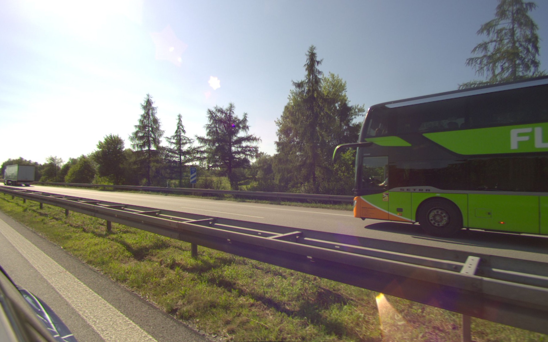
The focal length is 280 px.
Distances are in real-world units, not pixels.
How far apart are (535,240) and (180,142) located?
32.8 metres

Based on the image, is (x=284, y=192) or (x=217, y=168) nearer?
(x=284, y=192)

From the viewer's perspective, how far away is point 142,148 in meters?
38.2

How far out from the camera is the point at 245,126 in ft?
93.0

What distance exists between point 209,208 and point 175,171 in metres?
20.4

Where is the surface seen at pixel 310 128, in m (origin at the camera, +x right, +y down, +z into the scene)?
(2.99, -2.99, 20.93)

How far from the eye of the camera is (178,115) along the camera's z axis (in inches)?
1358

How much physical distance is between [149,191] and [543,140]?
1422 inches

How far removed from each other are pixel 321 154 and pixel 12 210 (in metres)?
17.8

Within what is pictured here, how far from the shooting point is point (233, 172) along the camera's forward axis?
1030 inches

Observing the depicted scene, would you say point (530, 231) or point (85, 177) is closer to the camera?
point (530, 231)

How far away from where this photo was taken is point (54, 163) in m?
66.5

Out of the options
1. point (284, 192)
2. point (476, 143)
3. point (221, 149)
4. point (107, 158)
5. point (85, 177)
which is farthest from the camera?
point (85, 177)

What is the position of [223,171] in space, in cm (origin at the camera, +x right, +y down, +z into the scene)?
(-443, 10, 2747)

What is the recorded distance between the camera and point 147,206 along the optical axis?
1594 cm

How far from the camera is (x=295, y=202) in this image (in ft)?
71.6

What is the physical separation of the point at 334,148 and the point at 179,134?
2112 cm

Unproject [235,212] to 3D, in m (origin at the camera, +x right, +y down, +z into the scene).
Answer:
(-1.61, 1.92, 13.32)

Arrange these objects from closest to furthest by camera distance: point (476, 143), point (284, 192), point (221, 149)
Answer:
point (476, 143), point (284, 192), point (221, 149)

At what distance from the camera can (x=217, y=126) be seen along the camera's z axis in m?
28.0

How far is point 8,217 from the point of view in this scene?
10.2m

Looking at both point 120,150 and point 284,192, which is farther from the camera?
point 120,150

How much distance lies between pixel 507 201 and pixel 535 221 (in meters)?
0.64
